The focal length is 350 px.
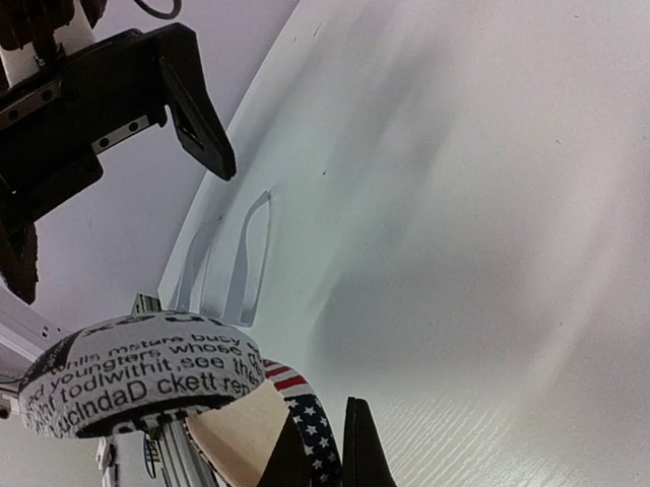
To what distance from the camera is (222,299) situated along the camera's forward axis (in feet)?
1.303

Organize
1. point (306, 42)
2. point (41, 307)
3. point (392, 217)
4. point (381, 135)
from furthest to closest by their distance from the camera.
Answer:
point (41, 307)
point (306, 42)
point (381, 135)
point (392, 217)

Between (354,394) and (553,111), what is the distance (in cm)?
21.5

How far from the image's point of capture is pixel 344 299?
0.816 ft

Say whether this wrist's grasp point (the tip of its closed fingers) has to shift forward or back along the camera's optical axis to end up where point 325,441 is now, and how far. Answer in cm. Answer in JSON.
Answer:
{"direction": "back", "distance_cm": 2.0}

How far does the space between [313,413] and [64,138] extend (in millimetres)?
175

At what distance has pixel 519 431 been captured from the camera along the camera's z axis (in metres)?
0.131

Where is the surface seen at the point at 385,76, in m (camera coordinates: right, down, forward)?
(0.061, -0.151, 0.286)

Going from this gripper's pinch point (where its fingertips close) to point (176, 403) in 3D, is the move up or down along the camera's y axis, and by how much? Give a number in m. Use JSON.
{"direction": "up", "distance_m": 0.023}

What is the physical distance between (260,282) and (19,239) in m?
0.238

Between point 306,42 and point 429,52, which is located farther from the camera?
point 306,42

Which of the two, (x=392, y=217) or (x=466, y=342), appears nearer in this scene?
(x=466, y=342)

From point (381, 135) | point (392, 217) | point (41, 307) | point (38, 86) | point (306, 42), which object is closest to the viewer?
point (38, 86)

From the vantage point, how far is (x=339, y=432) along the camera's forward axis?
214 mm

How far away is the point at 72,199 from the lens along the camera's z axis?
501mm

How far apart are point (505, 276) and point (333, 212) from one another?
0.511 ft

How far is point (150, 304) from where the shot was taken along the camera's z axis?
616 millimetres

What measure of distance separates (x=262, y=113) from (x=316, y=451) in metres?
0.476

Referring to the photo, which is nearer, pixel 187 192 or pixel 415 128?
pixel 415 128

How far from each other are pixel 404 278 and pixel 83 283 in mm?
615

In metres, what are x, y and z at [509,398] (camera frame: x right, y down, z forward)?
(0.093, 0.075, 0.142)

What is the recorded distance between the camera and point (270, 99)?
467 millimetres

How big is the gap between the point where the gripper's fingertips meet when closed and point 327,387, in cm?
15.1

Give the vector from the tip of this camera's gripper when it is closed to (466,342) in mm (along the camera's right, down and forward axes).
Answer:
(80, 0, 76)

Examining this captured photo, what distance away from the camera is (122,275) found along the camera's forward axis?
0.602 metres

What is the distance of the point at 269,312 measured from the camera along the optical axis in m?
0.315

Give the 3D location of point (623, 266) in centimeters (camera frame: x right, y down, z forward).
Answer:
(13.8, 1.0, 11.6)
